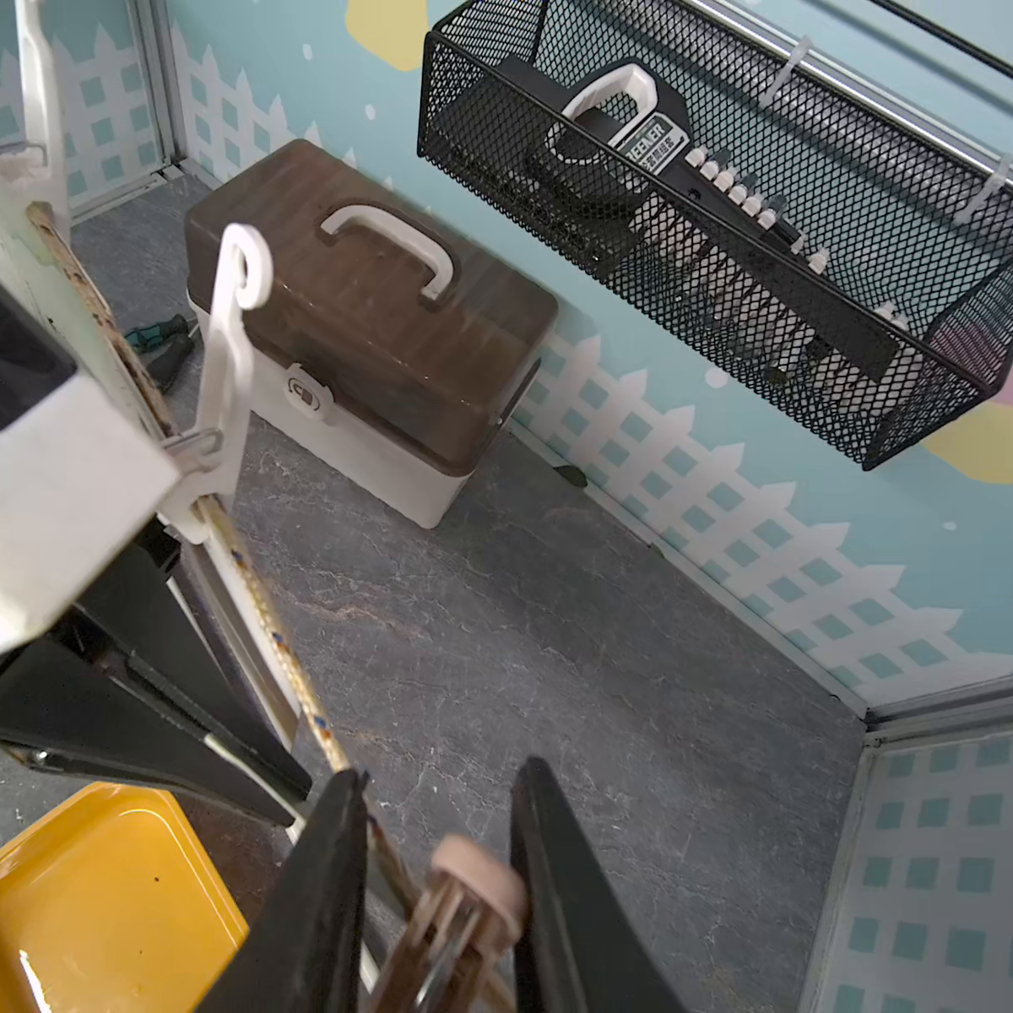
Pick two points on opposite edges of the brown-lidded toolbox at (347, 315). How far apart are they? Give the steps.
True size ≈ 25.5 cm
Endpoints: (275, 425), (418, 210)
Apparent size = sqrt((418 - 275)^2 + (425 - 210)^2) = 258 px
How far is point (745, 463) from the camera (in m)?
0.600
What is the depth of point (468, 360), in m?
0.478
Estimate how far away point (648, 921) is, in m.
0.508
